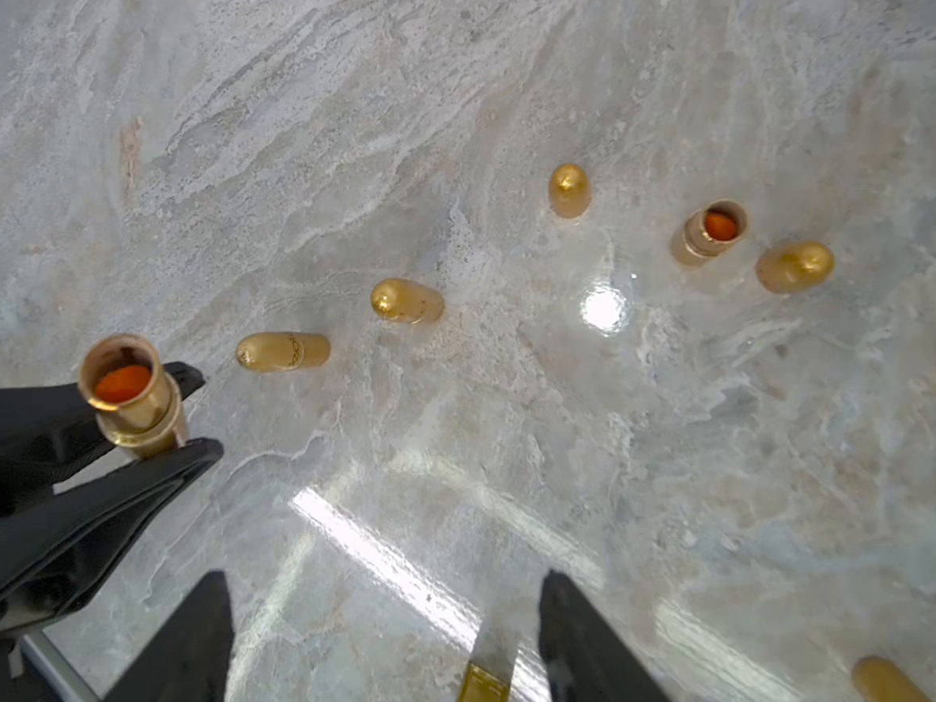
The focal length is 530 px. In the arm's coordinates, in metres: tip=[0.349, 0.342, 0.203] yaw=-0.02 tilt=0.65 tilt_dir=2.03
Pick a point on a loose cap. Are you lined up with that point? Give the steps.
Loose cap: at (283, 350)
Going straight down, the gripper lands at: (516, 442)
Offset right in the image ≈ -0.106 m
Offset up in the image ≈ 0.043 m
Image right, in the arm's axes = (cos(yaw), sin(yaw)) = (cos(-0.02), sin(-0.02)) = (1.000, -0.020)
Image up, in the arm's axes = (-sin(yaw), cos(yaw)) = (0.020, 1.000)
Move = offset right × image right + offset up × image up = -0.106 × (1.000, -0.020) + 0.043 × (0.020, 1.000) = (-0.105, 0.045) m
New position = tip + move = (0.349, 0.342) + (-0.105, 0.045) = (0.244, 0.387) m
Distance to move = √((-0.105)² + 0.045²) = 0.114 m
Lined up (within 0.02 m)? 0.114 ≥ 0.02, so no
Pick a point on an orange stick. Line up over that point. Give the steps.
Orange stick: at (122, 381)
Going straight down, the gripper lands at: (516, 442)
Offset right in the image ≈ -0.064 m
Offset up in the image ≈ 0.035 m
Image right, in the arm's axes = (cos(yaw), sin(yaw)) = (cos(-0.02), sin(-0.02)) = (1.000, -0.020)
Image up, in the arm's axes = (-sin(yaw), cos(yaw)) = (0.020, 1.000)
Move = offset right × image right + offset up × image up = -0.064 × (1.000, -0.020) + 0.035 × (0.020, 1.000) = (-0.063, 0.036) m
New position = tip + move = (0.349, 0.342) + (-0.063, 0.036) = (0.286, 0.378) m
Distance to move = √((-0.063)² + 0.036²) = 0.073 m
Already lined up (within 0.02 m)? 0.073 ≥ 0.02, so no
